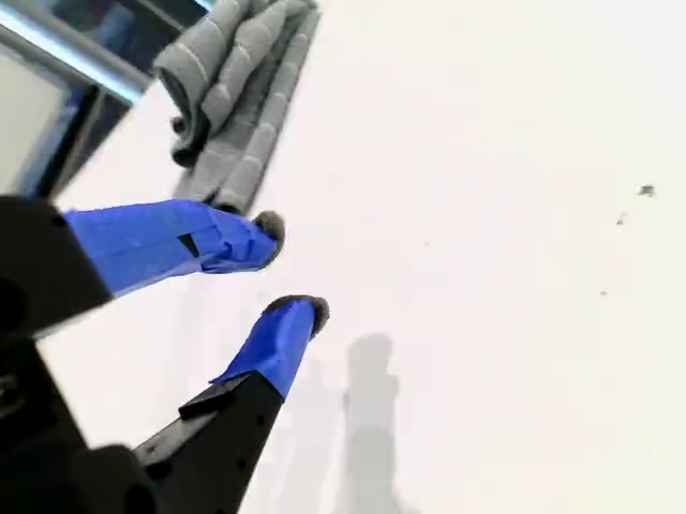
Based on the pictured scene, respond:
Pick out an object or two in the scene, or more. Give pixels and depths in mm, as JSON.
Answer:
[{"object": "towel", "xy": [230, 74], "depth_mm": 313}]

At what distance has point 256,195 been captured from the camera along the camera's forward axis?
10.58 inches

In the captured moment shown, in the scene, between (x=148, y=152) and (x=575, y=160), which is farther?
(x=148, y=152)

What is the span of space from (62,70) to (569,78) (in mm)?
1328

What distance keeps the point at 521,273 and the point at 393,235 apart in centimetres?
5.5

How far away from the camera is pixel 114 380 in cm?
30.0

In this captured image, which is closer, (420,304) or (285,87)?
(420,304)

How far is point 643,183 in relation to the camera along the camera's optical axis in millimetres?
119

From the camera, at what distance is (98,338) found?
0.348 m

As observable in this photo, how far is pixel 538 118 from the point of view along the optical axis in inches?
5.90

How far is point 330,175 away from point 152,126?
1.223 feet

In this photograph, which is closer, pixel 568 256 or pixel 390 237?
pixel 568 256

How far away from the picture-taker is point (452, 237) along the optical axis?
15.6 cm

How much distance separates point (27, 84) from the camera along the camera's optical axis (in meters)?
1.090

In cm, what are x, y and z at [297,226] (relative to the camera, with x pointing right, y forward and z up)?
(-2.4, 22.7, 1.4)

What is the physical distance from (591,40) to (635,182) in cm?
5.4

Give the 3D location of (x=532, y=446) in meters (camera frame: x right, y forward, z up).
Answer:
(0.043, 0.115, -0.045)

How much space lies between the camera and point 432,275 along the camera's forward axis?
15.6cm
